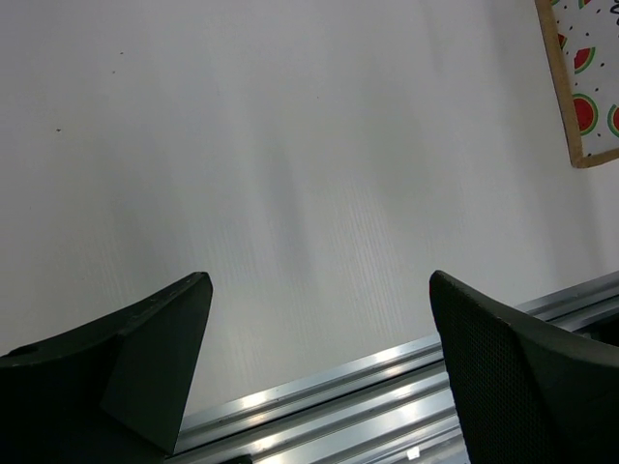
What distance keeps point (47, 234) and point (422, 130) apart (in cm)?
35.3

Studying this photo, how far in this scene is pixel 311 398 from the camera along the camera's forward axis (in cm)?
35.5

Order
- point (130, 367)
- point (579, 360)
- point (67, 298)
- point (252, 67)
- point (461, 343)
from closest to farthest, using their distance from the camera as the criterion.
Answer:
point (579, 360) < point (130, 367) < point (461, 343) < point (67, 298) < point (252, 67)

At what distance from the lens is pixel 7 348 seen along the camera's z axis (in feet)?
0.954

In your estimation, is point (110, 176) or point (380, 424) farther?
point (380, 424)

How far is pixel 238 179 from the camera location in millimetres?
339

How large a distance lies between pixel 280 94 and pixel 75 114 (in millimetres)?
172

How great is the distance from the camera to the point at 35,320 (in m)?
0.296

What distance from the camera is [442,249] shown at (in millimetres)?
393

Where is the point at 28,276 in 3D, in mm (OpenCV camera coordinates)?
(-226, 35, 295)

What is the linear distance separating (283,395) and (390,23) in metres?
0.380

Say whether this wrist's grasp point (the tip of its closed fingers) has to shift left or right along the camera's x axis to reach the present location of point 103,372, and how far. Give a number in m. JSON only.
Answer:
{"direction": "left", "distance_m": 0.047}

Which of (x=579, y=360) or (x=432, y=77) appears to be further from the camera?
(x=432, y=77)

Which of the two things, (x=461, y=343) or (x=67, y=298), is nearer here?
(x=461, y=343)

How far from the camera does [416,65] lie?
38.9 centimetres

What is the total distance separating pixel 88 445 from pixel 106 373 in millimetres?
14

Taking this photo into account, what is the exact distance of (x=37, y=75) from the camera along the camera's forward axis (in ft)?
0.982

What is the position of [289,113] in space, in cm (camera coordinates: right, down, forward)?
(-2.3, -11.1, 35.3)

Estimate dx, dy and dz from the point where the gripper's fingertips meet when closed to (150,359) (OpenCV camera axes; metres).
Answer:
(-0.046, 0.015, -0.047)

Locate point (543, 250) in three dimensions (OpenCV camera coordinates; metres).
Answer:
(0.261, 0.021, 0.428)

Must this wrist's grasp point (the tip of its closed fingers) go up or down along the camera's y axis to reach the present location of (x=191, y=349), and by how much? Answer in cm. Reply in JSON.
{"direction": "down", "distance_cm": 2.2}

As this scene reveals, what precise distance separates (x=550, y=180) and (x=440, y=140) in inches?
5.92

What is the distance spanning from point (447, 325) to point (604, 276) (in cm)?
44.8

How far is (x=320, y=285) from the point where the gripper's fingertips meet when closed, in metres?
0.211

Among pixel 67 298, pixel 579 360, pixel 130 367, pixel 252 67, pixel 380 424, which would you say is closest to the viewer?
pixel 579 360

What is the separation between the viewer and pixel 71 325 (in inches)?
11.91

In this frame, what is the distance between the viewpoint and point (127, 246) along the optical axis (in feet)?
1.031
